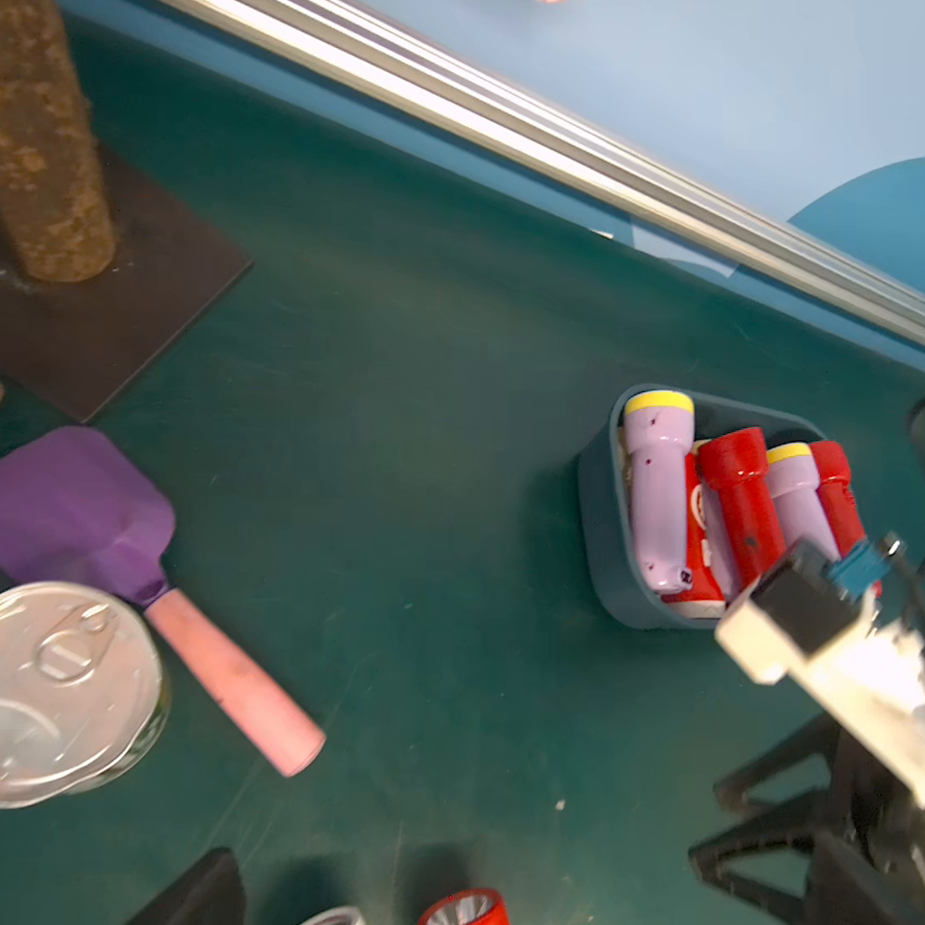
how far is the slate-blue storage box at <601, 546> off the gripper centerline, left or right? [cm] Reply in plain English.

Looks like 5.0 cm right.

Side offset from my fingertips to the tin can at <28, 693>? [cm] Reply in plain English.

Roughly 18.5 cm left for the tin can at <28, 693>.

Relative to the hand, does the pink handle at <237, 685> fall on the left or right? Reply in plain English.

The pink handle at <237, 685>? left.

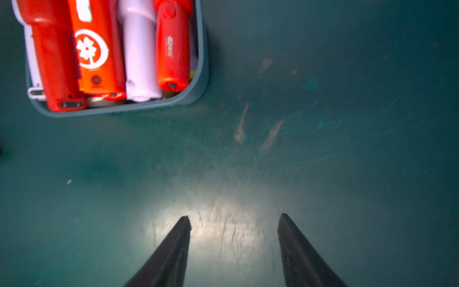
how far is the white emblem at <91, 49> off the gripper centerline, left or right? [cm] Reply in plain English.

Looks like 14.0 cm left.

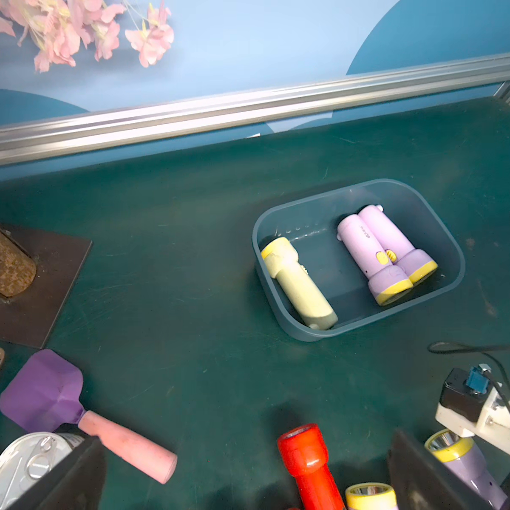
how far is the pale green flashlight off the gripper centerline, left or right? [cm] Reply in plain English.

Looks like 6.2 cm right.

